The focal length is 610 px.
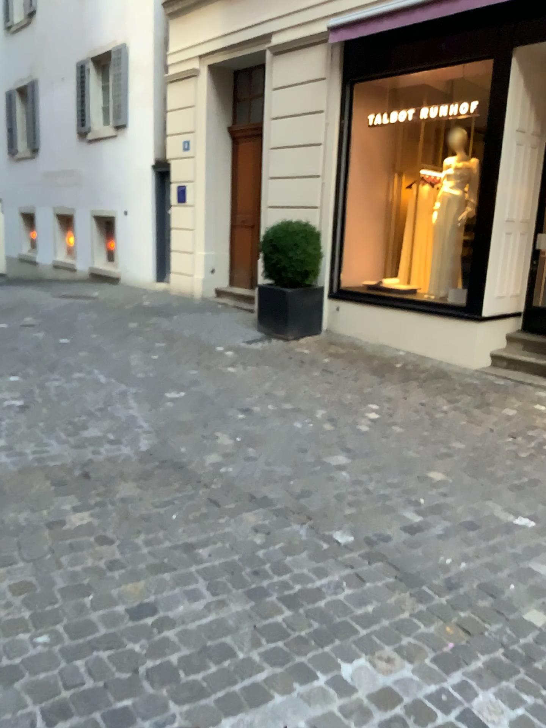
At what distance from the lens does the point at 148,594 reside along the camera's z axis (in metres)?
2.19

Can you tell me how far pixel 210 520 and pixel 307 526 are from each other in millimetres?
455

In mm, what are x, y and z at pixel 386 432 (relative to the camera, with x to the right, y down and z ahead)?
(841, 558, 4484)

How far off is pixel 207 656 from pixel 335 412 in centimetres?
306

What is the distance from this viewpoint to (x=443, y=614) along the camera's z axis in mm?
2297

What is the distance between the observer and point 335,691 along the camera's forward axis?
184 cm

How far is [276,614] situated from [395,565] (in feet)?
2.20

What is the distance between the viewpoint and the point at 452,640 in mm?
2152

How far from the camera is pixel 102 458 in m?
3.41

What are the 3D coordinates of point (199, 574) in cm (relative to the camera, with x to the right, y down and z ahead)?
(-28, 84, 236)

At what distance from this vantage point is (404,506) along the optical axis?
323cm

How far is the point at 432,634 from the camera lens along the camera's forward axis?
85.4 inches

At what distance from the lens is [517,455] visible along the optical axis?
14.0 feet

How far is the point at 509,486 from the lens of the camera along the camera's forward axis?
3686 mm

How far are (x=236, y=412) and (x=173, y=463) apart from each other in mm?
1152

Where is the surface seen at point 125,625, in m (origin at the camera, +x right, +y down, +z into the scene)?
(-0.48, 0.89, 2.01)

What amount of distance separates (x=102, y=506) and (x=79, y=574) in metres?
0.57

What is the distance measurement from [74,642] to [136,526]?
79 centimetres
